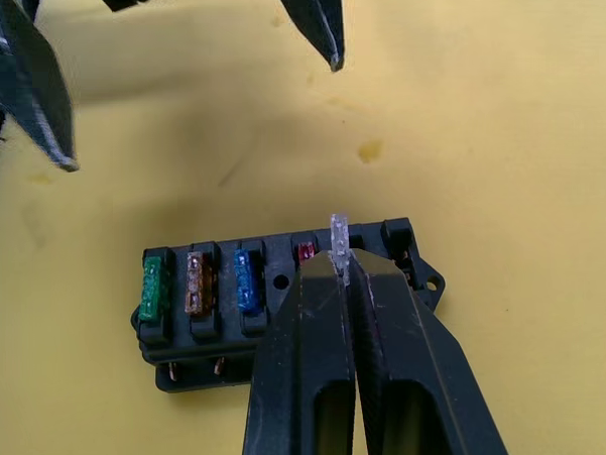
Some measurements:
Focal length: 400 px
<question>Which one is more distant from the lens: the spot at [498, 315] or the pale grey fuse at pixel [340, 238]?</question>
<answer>the spot at [498, 315]</answer>
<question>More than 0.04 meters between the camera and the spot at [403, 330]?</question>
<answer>yes</answer>
